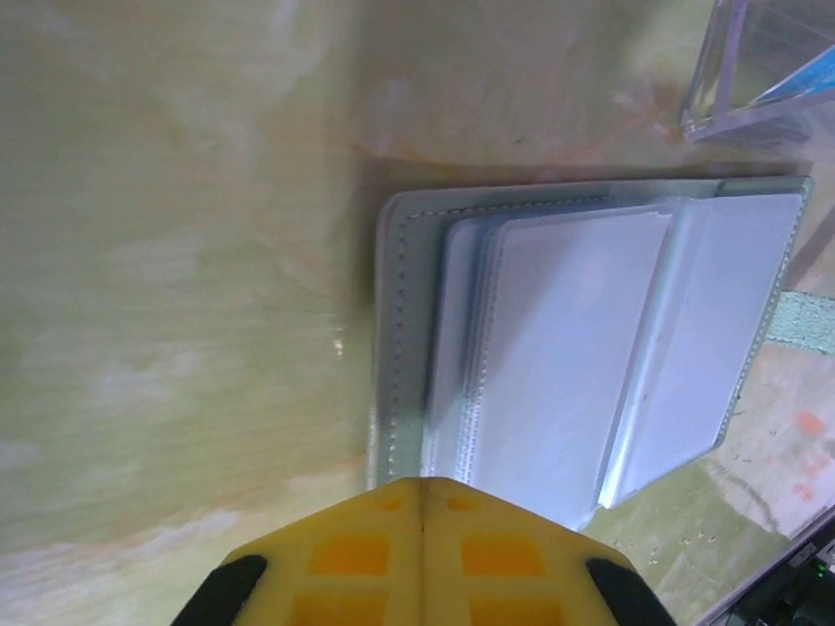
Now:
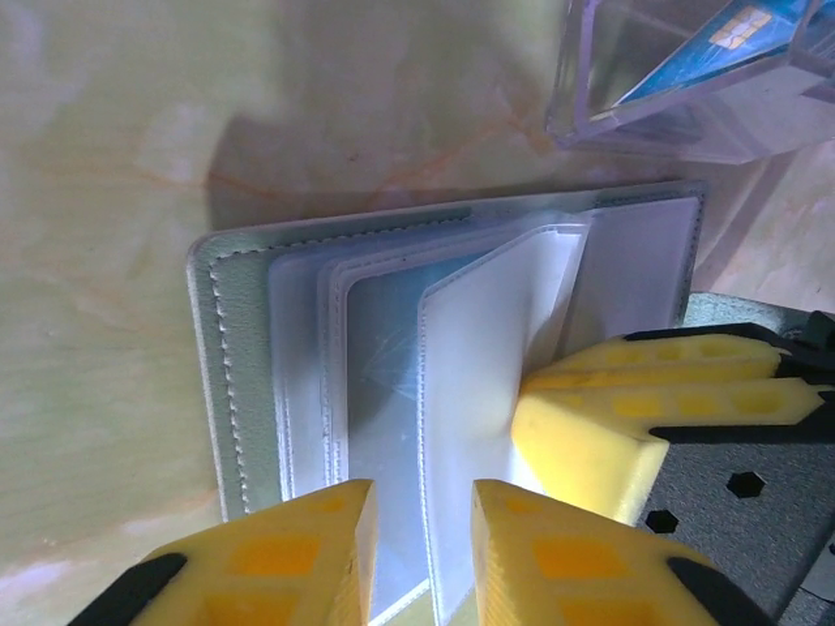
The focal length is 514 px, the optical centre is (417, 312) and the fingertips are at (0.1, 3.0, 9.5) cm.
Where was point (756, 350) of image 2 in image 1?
out of view
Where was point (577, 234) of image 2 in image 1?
[697, 219]
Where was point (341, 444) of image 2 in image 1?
[480, 409]
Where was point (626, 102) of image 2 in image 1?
[763, 100]
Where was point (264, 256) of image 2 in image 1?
[443, 219]
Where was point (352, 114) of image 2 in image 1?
[526, 98]
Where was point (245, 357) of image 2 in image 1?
[414, 318]
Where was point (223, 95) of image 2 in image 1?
[426, 74]
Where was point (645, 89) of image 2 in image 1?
[784, 88]
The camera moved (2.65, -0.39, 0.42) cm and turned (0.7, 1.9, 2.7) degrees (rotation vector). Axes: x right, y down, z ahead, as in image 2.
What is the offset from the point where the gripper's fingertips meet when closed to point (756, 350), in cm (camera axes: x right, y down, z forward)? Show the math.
In image 1: out of view, so can't triangulate
Estimated depth: about 12.8 cm
Right of the camera = (x - centre x) * depth / focal length = (756 - 417) * 12.8 / 514 = 8.4 cm
Down from the camera = (y - centre y) * depth / focal length = (350 - 312) * 12.8 / 514 = 0.9 cm
Offset = (right, down, depth) - fingertips = (8.4, 0.9, 12.8) - (0.1, 3.0, 9.5) = (8.3, -2.1, 3.3) cm
Would closing now pinch that exact spot? no
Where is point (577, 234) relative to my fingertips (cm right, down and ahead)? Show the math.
In image 1: (697, 219)
Lens distortion: small
Corrected for the turn = (697, 219) rotated by (-0.7, -1.9, -2.7) degrees = (670, 215)
Disparity in x = 670 - 577 = 93 px
Pixels from centre = 670 - 417 = 253 px
Depth = (focal length * move right - pixels from centre * move ahead) / disparity = (514 * 2.65 - 253 * 0.42) / 93 = (1362.1 - 106.26) / 93 = 1255.84 / 93 = 13.5 cm
Right of the camera = (x - centre x) * depth / focal length = (577 - 417) * 13.5 / 514 = 4.2 cm
Down from the camera = (y - centre y) * depth / focal length = (234 - 312) * 13.5 / 514 = -2.0 cm
Offset = (right, down, depth) - fingertips = (4.2, -2.0, 13.5) - (0.1, 3.0, 9.5) = (4.1, -5.0, 4.0) cm
Would closing now pinch that exact spot? no
